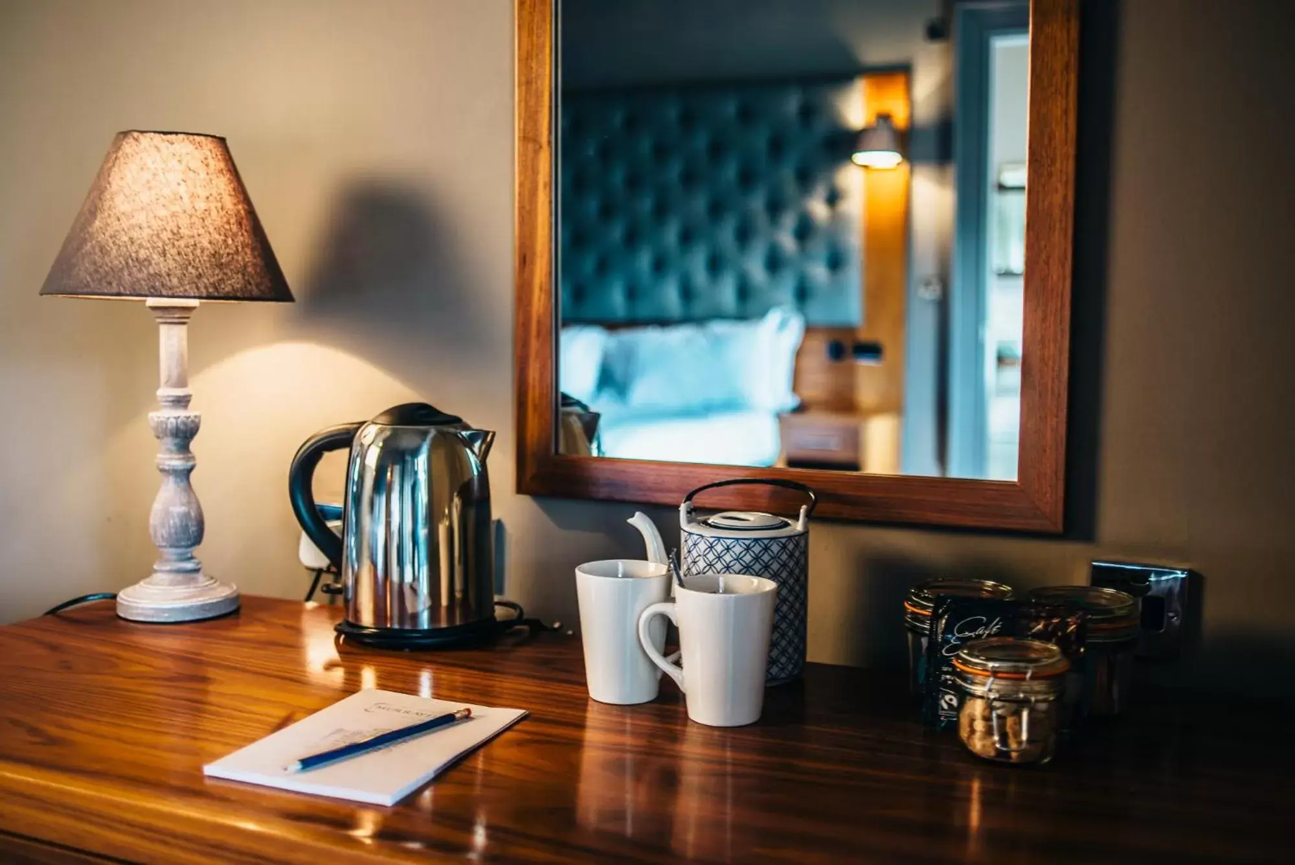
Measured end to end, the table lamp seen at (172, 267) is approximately 44 cm.
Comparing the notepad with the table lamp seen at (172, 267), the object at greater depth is the table lamp.
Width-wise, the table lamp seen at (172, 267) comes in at 23 cm.
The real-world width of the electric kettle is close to 21 cm.
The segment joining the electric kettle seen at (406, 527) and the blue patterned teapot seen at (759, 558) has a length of 32 cm.
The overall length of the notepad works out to 24 cm.
